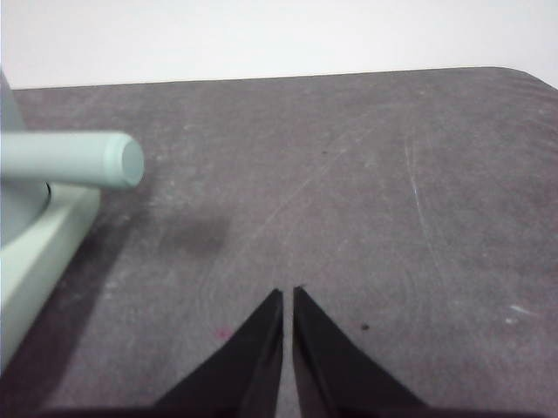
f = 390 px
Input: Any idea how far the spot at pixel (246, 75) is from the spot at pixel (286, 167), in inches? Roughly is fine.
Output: 13 in.
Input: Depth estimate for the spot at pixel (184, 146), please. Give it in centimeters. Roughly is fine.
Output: 47 cm.
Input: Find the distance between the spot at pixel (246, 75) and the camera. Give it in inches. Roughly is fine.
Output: 27 in.
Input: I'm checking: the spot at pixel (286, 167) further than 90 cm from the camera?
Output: Nope.
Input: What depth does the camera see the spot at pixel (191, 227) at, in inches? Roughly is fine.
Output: 13 in.
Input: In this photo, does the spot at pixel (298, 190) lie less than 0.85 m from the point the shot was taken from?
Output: Yep.
